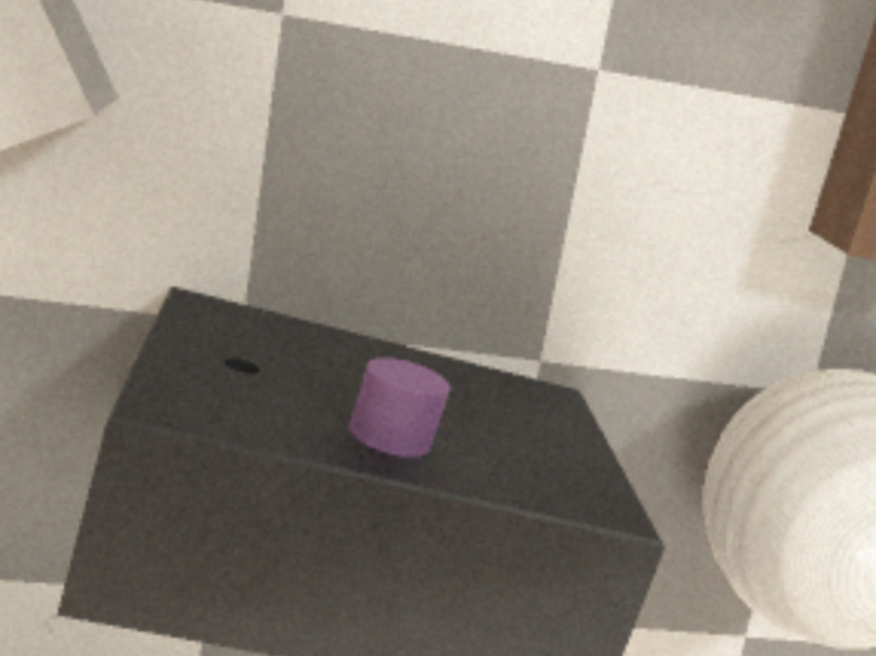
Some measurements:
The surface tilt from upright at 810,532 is 51 degrees.
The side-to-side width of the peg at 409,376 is 1.1 centimetres.
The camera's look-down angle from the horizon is 70 degrees.
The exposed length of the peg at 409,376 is 0.8 centimetres.
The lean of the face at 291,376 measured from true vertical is 0 degrees.
